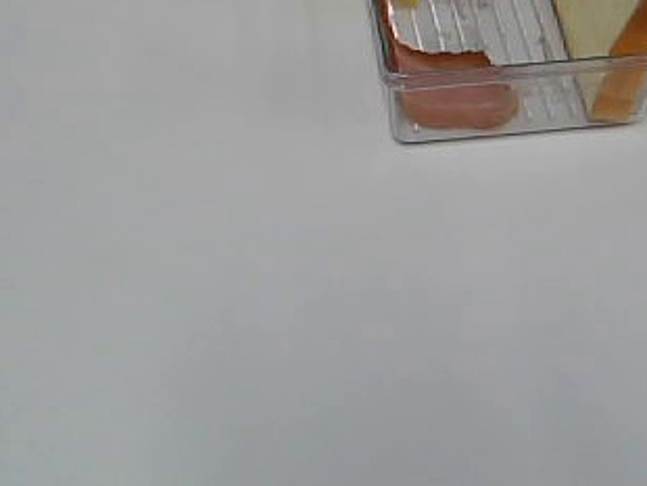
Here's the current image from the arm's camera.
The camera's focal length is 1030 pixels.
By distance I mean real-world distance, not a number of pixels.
<question>What's the straight distance from point (643, 105) over to point (395, 441)?</question>
<answer>around 19.9 cm</answer>
<question>How far is point (92, 443) located from point (147, 32)?</question>
<answer>around 22.2 cm</answer>
<question>Work out how far point (581, 161) is from the camera's viewpoint.</question>
<answer>around 46.8 cm</answer>
